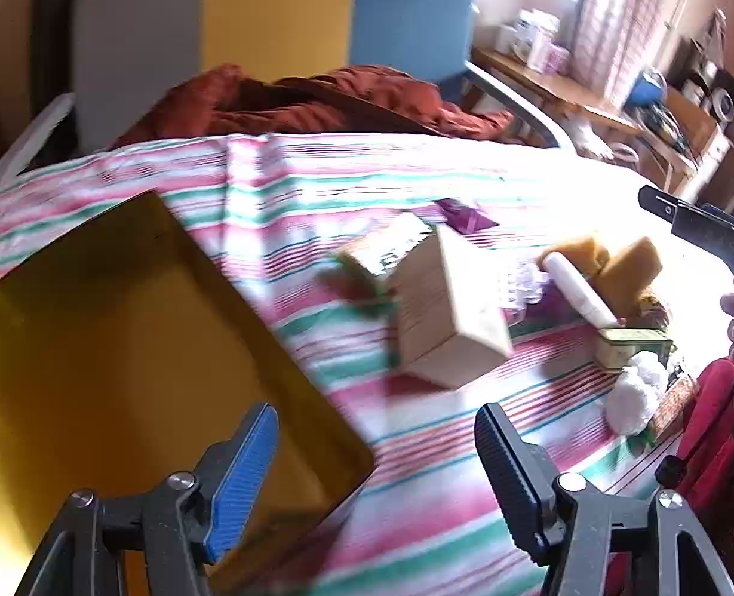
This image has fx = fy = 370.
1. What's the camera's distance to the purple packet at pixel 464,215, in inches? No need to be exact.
Roughly 14 in.
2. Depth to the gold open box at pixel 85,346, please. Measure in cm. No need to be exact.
The depth is 23 cm.
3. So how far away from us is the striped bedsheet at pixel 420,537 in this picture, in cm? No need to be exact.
That's 18 cm.
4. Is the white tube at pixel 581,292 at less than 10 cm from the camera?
no
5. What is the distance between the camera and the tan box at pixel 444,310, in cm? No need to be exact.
Close to 22 cm.
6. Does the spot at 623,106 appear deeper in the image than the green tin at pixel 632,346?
yes
